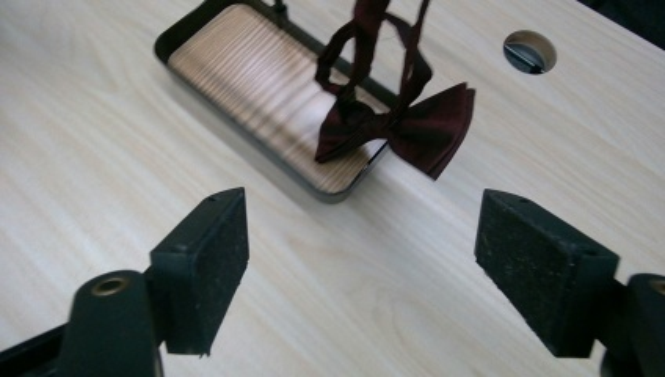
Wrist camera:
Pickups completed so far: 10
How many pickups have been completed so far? 10 pickups
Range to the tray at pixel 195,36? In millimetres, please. Roughly 302 mm.
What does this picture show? A dark red bow tie hangs over the end of a dark-rimmed tray on a pale wood-grain table, with two black gripper fingers in the foreground.
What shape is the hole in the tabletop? The hole is round.
